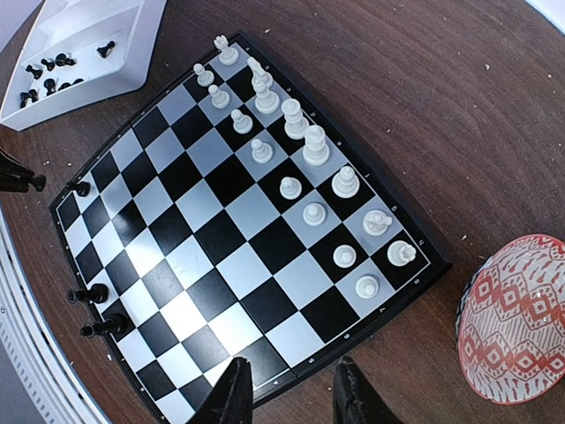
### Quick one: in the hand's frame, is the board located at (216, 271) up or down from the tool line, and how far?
Down by 4.4 centimetres

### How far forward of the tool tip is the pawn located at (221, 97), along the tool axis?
About 18.7 centimetres

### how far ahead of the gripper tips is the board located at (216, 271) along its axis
About 11.9 centimetres

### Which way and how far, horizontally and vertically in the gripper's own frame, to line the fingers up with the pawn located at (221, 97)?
Left by 5.7 centimetres, then up by 7.9 centimetres

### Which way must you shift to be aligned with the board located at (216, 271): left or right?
Left

